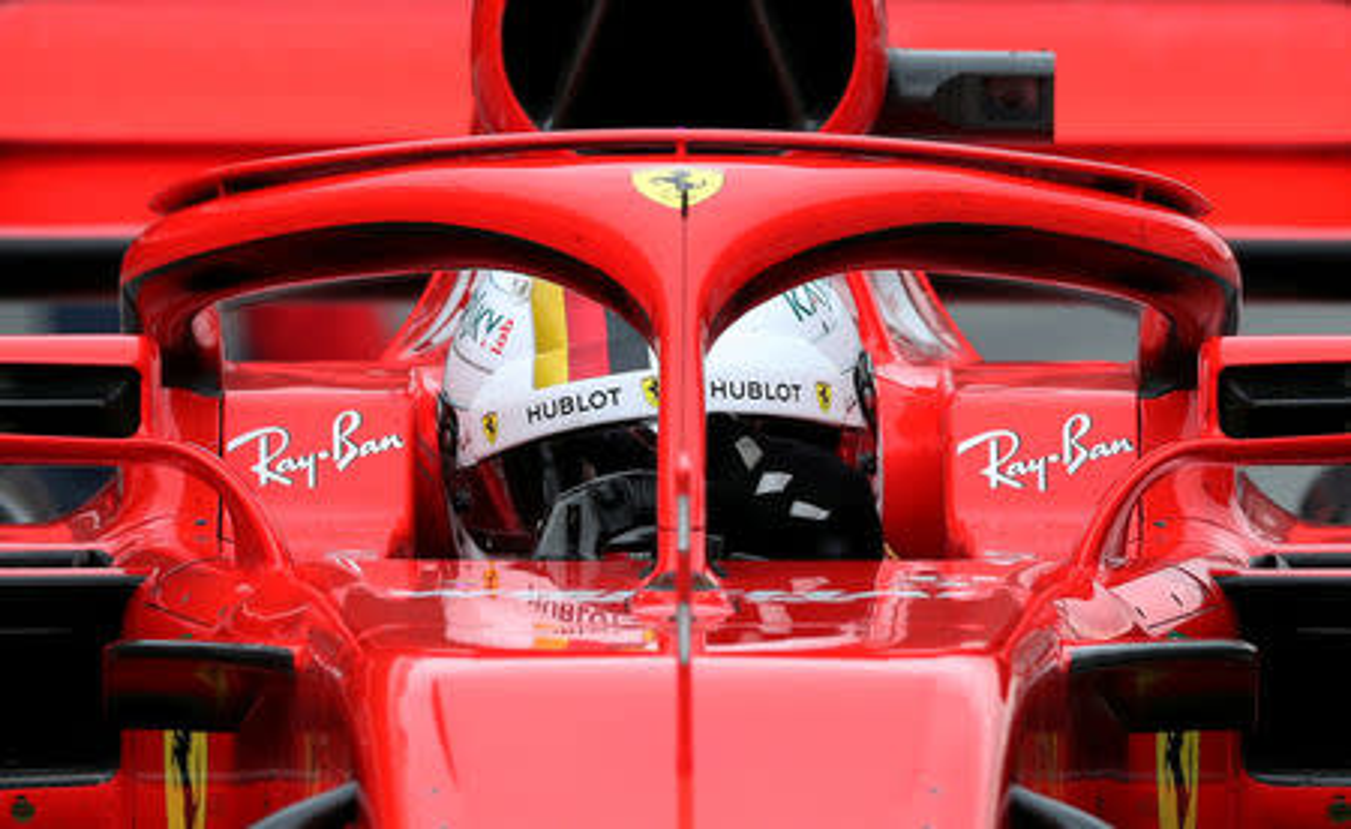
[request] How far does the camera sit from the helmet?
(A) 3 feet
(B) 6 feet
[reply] (B) 6 feet
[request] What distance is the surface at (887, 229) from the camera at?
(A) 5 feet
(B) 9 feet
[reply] (A) 5 feet
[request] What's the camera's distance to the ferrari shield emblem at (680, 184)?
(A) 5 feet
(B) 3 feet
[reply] (A) 5 feet
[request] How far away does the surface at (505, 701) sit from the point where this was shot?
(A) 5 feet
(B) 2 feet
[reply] (A) 5 feet
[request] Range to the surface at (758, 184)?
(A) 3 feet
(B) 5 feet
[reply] (B) 5 feet
